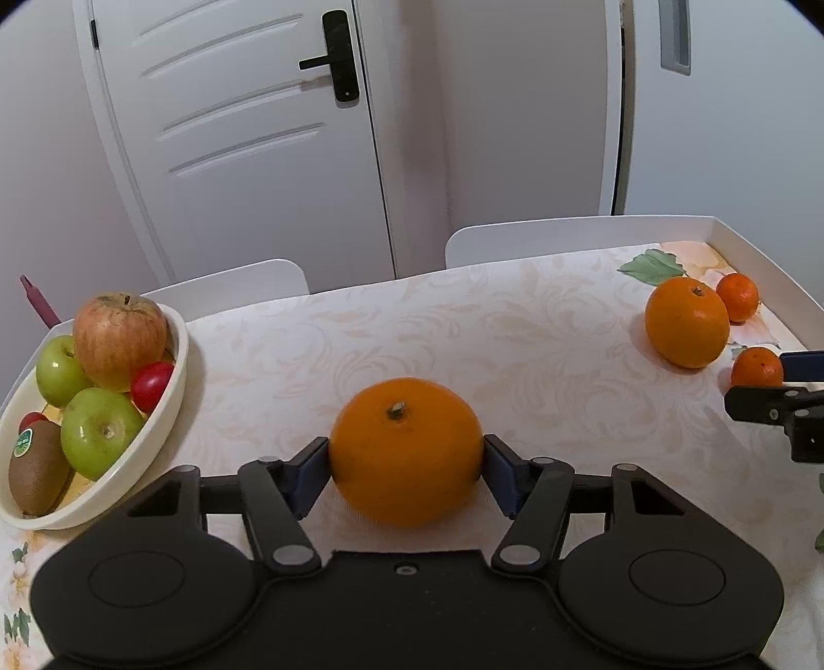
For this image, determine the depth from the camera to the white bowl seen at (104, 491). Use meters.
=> 0.135 m.
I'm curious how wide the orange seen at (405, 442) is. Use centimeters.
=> Something like 5.4 cm.
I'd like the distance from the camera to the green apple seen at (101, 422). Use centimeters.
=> About 14.6 cm from the camera.
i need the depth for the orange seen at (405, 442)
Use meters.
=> About 0.122 m from the camera.
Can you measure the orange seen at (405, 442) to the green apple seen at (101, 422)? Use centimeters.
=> 15.5 cm or so.
